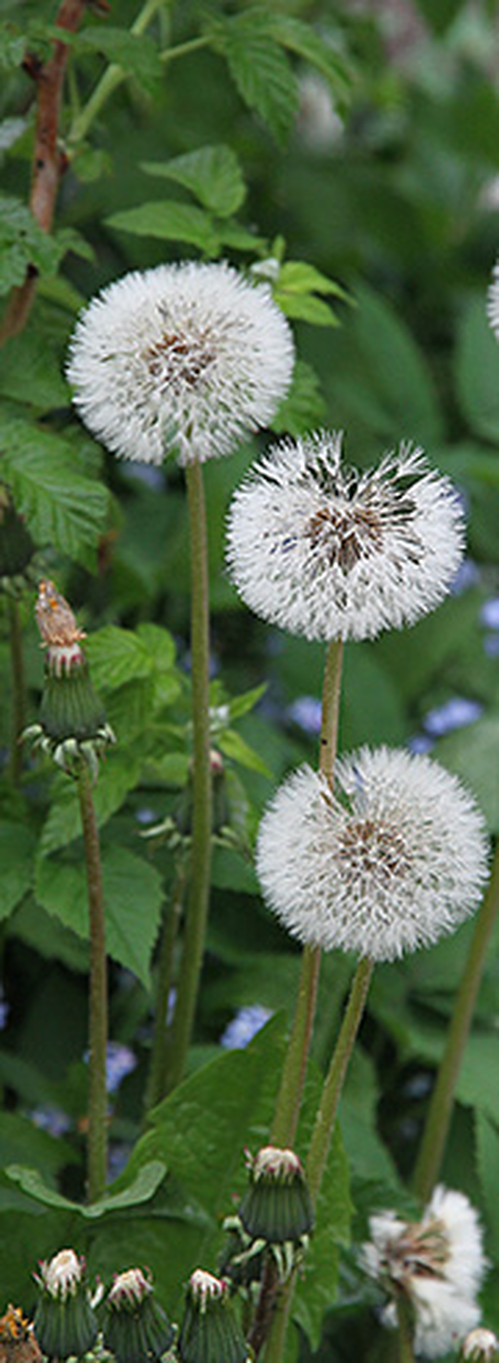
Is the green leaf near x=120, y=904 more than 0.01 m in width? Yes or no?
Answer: yes
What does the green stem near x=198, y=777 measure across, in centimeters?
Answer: 0.4 cm or so.
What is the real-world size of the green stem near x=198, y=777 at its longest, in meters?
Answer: 0.140 m or so.
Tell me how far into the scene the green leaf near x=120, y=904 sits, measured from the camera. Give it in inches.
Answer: About 21.6 in.
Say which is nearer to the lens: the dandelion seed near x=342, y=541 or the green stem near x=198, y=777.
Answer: The dandelion seed sits closer.
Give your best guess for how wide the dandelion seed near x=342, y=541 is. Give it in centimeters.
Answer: Roughly 4.1 cm.
